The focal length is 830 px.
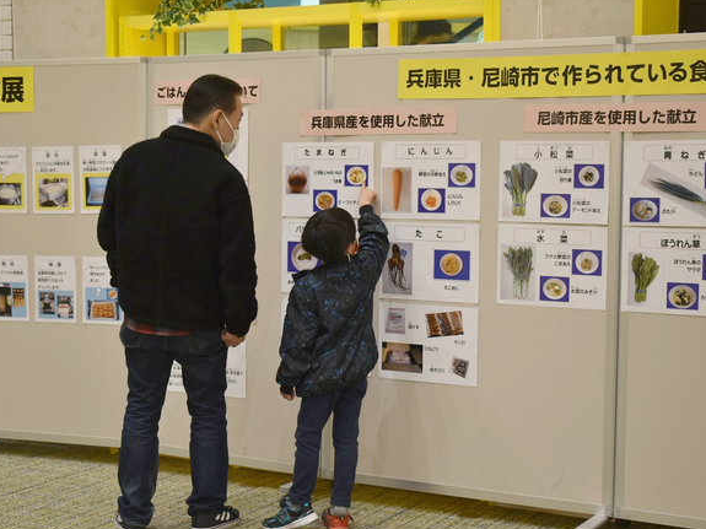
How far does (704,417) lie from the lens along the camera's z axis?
2.88 meters

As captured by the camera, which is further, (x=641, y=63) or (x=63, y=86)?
(x=63, y=86)

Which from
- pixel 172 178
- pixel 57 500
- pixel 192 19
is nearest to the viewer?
pixel 172 178

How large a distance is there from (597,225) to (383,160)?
83 centimetres

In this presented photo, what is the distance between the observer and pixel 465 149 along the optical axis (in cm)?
312

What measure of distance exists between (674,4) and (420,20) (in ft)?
4.18

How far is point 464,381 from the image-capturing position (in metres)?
3.15

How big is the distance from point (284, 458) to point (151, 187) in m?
1.32

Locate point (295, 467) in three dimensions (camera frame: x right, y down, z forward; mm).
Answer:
(-204, 716, 2924)

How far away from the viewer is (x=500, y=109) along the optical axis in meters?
3.08

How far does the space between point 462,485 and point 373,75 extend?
5.29 feet

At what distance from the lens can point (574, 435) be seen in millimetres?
3037

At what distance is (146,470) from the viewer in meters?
2.84

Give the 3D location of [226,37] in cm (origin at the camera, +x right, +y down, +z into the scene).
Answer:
(-74, -134, 487)

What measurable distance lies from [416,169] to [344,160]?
294 mm

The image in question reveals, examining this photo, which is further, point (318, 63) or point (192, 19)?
point (192, 19)

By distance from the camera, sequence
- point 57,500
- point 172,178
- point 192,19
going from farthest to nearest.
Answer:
1. point 192,19
2. point 57,500
3. point 172,178

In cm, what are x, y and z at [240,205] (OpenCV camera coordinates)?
(-37, -19, 270)

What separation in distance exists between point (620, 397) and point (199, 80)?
184 cm

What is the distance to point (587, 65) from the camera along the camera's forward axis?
2967mm

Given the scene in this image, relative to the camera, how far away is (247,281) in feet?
8.94

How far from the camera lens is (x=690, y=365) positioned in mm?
2893
